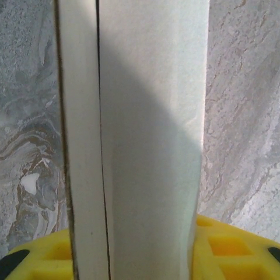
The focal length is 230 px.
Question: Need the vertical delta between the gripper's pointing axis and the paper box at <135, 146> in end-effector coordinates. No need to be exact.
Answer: Up by 4cm

